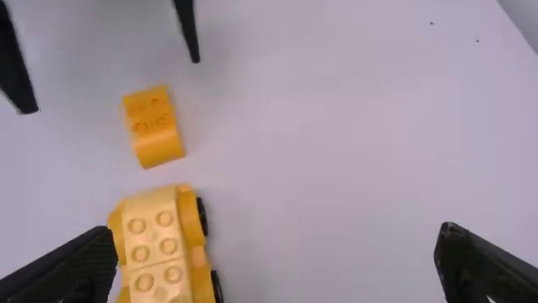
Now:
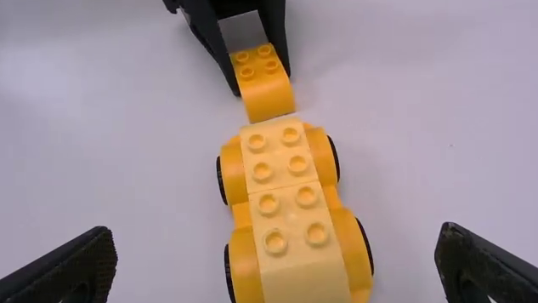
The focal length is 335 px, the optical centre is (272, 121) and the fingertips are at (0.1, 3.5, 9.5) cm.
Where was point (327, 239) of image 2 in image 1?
out of view
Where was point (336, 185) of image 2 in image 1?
[203, 243]
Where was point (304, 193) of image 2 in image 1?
[171, 270]
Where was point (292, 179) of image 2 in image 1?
[163, 257]
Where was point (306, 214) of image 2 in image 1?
[171, 288]
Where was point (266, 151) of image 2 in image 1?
[144, 233]
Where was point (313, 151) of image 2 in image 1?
[182, 224]
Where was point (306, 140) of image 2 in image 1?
[176, 218]
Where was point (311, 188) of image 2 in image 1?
[177, 265]
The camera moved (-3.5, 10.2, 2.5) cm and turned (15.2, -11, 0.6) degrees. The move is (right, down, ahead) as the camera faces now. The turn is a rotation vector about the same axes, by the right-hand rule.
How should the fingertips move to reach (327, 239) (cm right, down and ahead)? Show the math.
Same point in image 1: out of view, so can't triangulate
Depth by eye ≈ 12.8 cm
Right of the camera = (x - centre x) · depth / focal length = (327 - 272) · 12.8 / 335 = 2.1 cm
Down from the camera = (y - centre y) · depth / focal length = (239 - 121) · 12.8 / 335 = 4.5 cm
From the fingertips = (right, down, depth) - fingertips = (2.1, 4.5, 12.8) - (0.1, 3.5, 9.5) = (2.0, 1.0, 3.3) cm
Would the fingertips close on that exact spot? no
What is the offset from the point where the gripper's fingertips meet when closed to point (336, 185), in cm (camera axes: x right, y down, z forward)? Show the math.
Same point in image 1: (203, 243)
Lens distortion: small
With the camera's turn undone = (203, 243) rotated by (-15.2, 11, -0.6) degrees = (265, 354)
Parallax in y = 354 - 185 = 169 px
Pixels from centre = 354 - 121 = 233 px
Depth = (focal length · move down - pixels from centre · move ahead) / parallax = (335 · 10.2 - 233 · 2.5) / 169 = (3417 - 582.5) / 169 = 2834.5 / 169 = 16.8 cm
Right of the camera = (x - centre x) · depth / focal length = (336 - 272) · 16.8 / 335 = 3.2 cm
Down from the camera = (y - centre y) · depth / focal length = (185 - 121) · 16.8 / 335 = 3.2 cm
From the fingertips = (right, down, depth) - fingertips = (3.2, 3.2, 16.8) - (0.1, 3.5, 9.5) = (3.1, -0.3, 7.3) cm
Would the fingertips close on that exact spot? no
